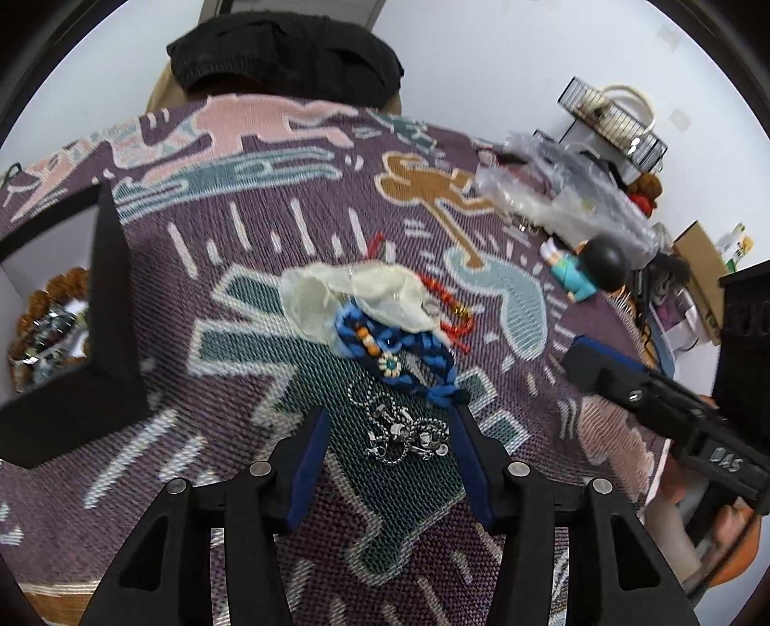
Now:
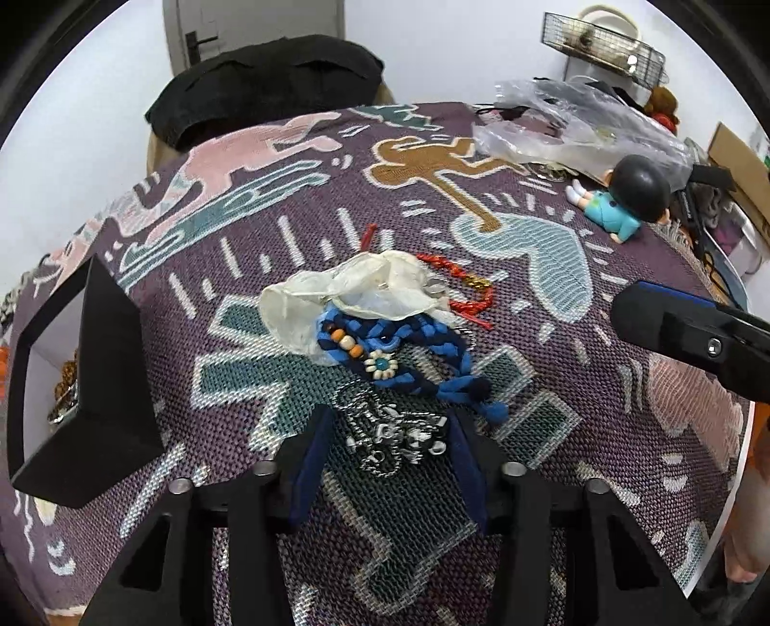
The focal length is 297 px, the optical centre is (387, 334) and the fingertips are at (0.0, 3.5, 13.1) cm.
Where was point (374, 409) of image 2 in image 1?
[391, 410]
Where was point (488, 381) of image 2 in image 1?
[468, 394]
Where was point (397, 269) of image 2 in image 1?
[409, 286]
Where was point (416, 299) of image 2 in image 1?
[422, 316]
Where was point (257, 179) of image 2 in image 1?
[270, 152]
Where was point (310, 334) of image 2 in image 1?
[332, 326]
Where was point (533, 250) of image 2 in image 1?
[506, 293]
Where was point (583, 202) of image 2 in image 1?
[552, 260]
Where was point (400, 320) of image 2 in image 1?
[413, 331]
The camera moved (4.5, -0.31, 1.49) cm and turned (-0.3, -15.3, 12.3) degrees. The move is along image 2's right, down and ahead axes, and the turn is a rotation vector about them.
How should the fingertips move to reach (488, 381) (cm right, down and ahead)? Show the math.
In image 1: (468, 394)
Lens distortion: small
Corrected for the turn = (468, 394) rotated by (0.3, 15.3, -12.3) degrees = (574, 370)
Disparity in x = 574 - 488 = 86 px
Pixels from centre = 574 - 387 = 187 px
Depth = (focal length · move right - pixels from centre · move ahead) / disparity = (297 · 4.5 - 187 · 1.49) / 86 = (1336.5 - 278.63) / 86 = 1057.87 / 86 = 12.3 cm
Right of the camera ≈ 4.4 cm
Down from the camera ≈ 2.0 cm
From the fingertips = (right, down, depth) - fingertips = (4.4, 2.0, 12.3) - (0.0, 3.5, 13.1) = (4.4, -1.5, -0.8) cm
Between the fingers? maybe
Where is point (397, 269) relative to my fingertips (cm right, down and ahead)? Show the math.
In image 1: (409, 286)
Lens distortion: small
Corrected for the turn = (409, 286) rotated by (0.3, 15.3, -12.3) degrees = (480, 269)
Disparity in x = 480 - 397 = 83 px
Pixels from centre = 480 - 387 = 93 px
Depth = (focal length · move right - pixels from centre · move ahead) / disparity = (297 · 4.5 - 93 · 1.49) / 83 = (1336.5 - 138.57) / 83 = 1197.93 / 83 = 14.4 cm
Right of the camera = (x - centre x) · depth / focal length = (397 - 387) · 14.4 / 297 = 0.5 cm
Down from the camera = (y - centre y) · depth / focal length = (269 - 334) · 14.4 / 297 = -3.2 cm
From the fingertips = (right, down, depth) - fingertips = (0.5, -3.2, 14.4) - (0.0, 3.5, 13.1) = (0.5, -6.7, 1.3) cm
Between the fingers? no
